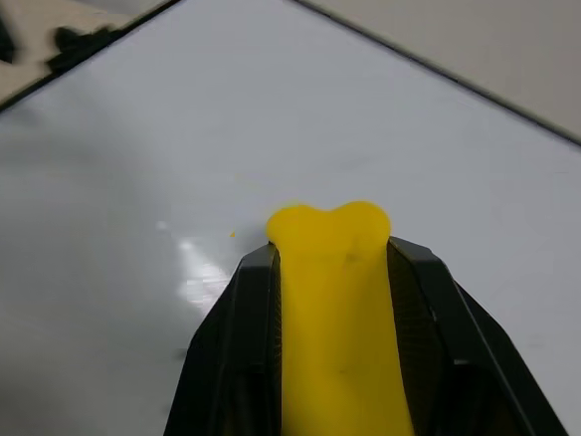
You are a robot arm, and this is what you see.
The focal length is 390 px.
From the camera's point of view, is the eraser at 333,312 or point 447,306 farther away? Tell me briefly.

The farther one is the eraser at 333,312.

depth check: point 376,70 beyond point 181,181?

Yes.

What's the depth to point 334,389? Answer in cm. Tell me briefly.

It's 8.4 centimeters away.

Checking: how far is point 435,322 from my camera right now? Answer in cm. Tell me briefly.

The camera is 6.6 centimeters from point 435,322.

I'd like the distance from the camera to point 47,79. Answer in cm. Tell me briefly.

Around 15.1 centimeters.

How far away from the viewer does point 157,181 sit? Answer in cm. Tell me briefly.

Depth: 13.4 centimeters.

